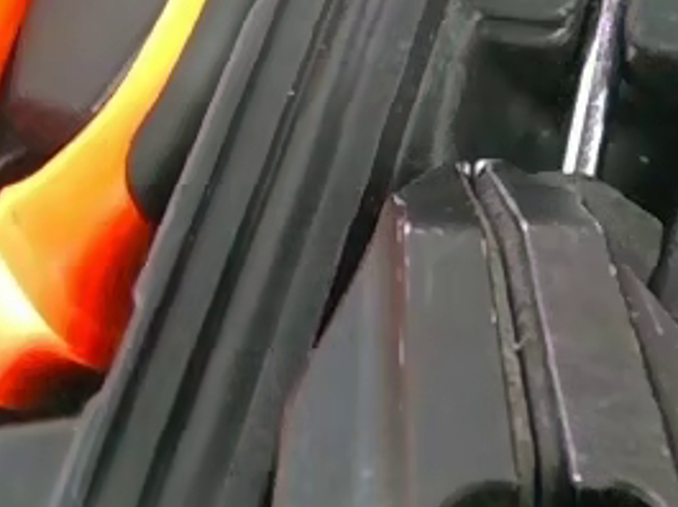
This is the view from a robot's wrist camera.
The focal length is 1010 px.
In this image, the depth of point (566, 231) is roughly 8cm.
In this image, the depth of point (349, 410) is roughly 7cm.
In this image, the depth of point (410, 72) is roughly 10cm.
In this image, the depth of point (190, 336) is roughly 10cm.
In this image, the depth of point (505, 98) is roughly 11cm.
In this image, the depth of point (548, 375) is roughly 6cm.
